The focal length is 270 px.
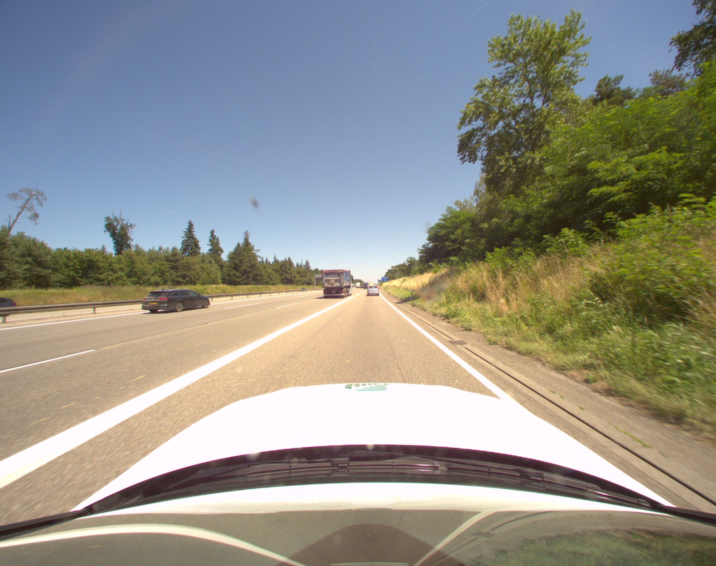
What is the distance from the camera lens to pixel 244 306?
20667 mm

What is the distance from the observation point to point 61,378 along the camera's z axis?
4532 mm

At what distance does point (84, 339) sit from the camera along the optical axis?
8070 mm

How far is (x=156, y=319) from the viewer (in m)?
13.0

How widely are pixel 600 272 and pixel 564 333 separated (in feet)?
5.49

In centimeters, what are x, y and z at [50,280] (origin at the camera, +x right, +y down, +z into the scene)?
(-5634, -20, 4825)

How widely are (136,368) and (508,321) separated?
859 centimetres

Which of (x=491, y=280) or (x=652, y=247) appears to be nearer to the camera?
(x=652, y=247)

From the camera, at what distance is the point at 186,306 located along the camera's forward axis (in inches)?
687

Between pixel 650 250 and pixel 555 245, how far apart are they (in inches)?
146

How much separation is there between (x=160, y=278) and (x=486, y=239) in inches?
2974

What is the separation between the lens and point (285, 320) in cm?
1175

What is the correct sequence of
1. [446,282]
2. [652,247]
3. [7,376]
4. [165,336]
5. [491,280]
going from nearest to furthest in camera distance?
[7,376], [652,247], [165,336], [491,280], [446,282]

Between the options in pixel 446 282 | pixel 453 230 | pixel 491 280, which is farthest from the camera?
pixel 453 230

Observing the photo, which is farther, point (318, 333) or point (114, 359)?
point (318, 333)

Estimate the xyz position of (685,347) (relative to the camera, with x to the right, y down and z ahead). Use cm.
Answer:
(404, 82, 335)

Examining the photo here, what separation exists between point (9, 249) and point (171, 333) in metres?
57.6

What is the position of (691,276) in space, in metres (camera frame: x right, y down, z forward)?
(5.22, -0.08, 4.26)

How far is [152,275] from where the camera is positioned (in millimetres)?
65512

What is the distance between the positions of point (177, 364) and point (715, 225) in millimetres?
10725

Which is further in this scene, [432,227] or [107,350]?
[432,227]

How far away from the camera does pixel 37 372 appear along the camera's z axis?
497 centimetres

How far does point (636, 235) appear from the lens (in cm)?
682
